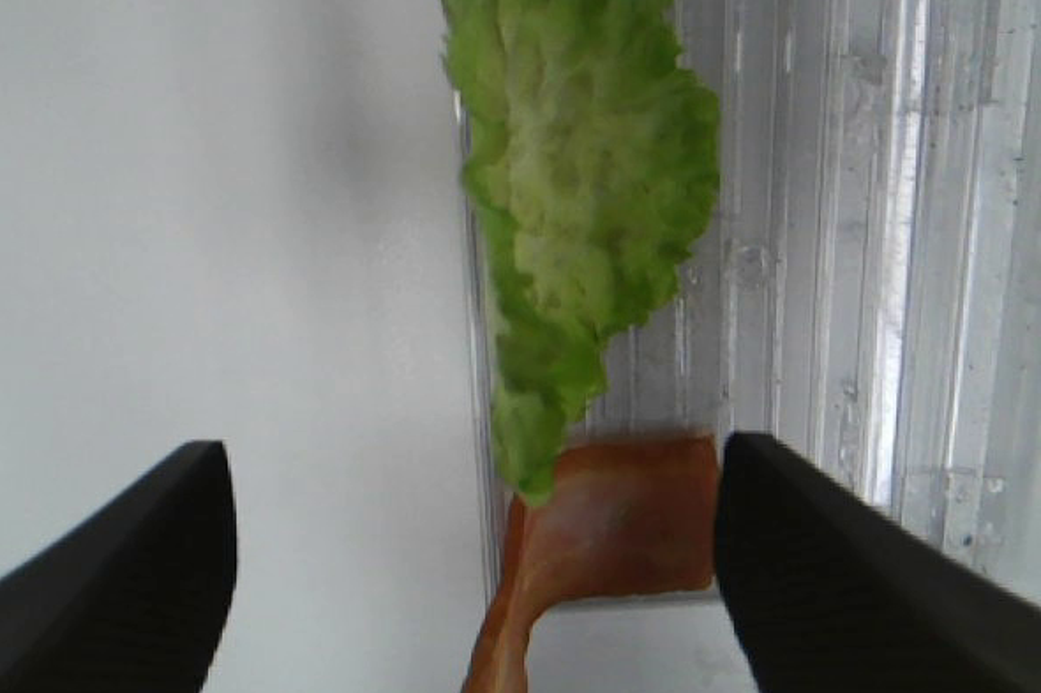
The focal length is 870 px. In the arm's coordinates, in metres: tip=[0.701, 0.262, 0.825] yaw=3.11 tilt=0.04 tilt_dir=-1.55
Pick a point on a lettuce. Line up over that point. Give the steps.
Lettuce: at (591, 177)
Spot straight below the gripper: (467, 276)
Gap right in the image ≈ 0.027 m
Gap up in the image ≈ 0.028 m
Image right, in the arm's axes = (cos(yaw), sin(yaw)) = (cos(3.11), sin(3.11)) = (-1.000, 0.032)
Image up, in the arm's axes = (-sin(yaw), cos(yaw)) = (-0.032, -1.000)
Move = gap right · image right + gap up · image up = 0.027 · (-1.000, 0.032) + 0.028 · (-0.032, -1.000) = (-0.028, -0.027) m
Goal = tip + move = (0.701, 0.262) + (-0.028, -0.027) = (0.673, 0.235) m
Length of the move = √((-0.028)² + (-0.027)²) = 0.039 m
Lined up before the move (within 0.02 m)? 0.039 ≥ 0.02, so no
